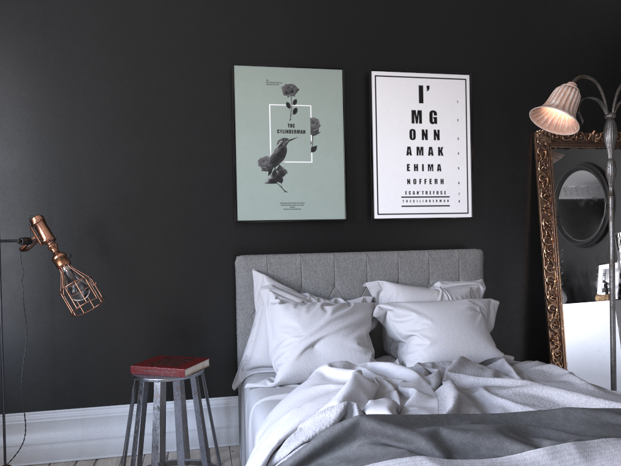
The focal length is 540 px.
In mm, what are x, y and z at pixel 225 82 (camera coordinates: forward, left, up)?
(3730, 580, 1027)

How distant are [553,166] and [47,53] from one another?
367 cm

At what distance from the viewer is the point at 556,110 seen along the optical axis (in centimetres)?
358

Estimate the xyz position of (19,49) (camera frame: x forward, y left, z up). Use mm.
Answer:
(3472, 1849, 1162)

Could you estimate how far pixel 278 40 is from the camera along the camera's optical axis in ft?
12.5

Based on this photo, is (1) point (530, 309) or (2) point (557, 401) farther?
(1) point (530, 309)

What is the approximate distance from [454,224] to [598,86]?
4.25 feet

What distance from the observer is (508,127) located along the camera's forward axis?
415 centimetres

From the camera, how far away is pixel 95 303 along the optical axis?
3.55m

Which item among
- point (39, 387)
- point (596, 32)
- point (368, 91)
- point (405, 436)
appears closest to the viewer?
point (405, 436)

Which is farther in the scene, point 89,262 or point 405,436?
point 89,262

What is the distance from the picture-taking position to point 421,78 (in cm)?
396

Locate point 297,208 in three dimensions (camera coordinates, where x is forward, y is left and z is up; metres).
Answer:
(3.77, 0.09, 0.17)

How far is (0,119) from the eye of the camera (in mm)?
3445

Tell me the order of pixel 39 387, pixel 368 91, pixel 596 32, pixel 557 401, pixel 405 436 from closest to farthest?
pixel 405 436
pixel 557 401
pixel 39 387
pixel 368 91
pixel 596 32

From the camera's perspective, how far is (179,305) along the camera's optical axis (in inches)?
144

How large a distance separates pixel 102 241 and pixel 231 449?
63.8 inches

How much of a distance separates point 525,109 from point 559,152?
1.40 ft

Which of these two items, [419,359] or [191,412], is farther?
[191,412]

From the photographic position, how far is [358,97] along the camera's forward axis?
3.92 m

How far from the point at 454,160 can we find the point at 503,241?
2.41ft

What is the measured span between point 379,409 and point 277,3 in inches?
114

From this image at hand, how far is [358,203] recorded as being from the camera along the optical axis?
3.91 meters
